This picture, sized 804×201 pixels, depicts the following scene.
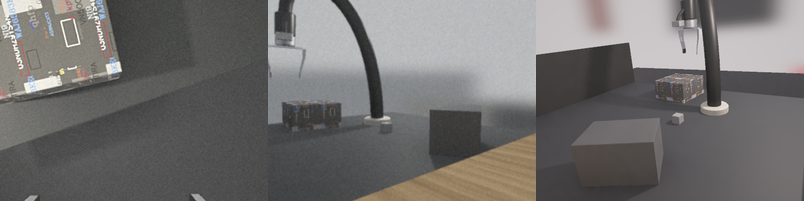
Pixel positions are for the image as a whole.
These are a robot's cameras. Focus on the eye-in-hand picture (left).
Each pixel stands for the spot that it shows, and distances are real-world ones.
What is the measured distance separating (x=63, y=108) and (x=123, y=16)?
0.460 ft

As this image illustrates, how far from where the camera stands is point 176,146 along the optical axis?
112.9 centimetres

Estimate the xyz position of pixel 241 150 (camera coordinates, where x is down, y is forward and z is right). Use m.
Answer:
(0.279, 1.171, 0.585)

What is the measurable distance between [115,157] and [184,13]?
928mm

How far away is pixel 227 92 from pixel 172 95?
0.294 meters

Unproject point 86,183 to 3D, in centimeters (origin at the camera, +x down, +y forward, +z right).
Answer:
(44.3, 107.7, -25.3)

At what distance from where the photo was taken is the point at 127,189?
3.619 feet

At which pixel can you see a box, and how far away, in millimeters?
(26,28), 186 millimeters

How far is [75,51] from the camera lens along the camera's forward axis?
0.191 m

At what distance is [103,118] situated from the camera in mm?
1081

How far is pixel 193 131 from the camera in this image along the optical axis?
1.137 metres

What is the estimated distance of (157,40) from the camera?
0.276 metres

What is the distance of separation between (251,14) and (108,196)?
106.3cm

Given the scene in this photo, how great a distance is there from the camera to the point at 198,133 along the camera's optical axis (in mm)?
1141

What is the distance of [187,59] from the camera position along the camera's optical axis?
0.281 m
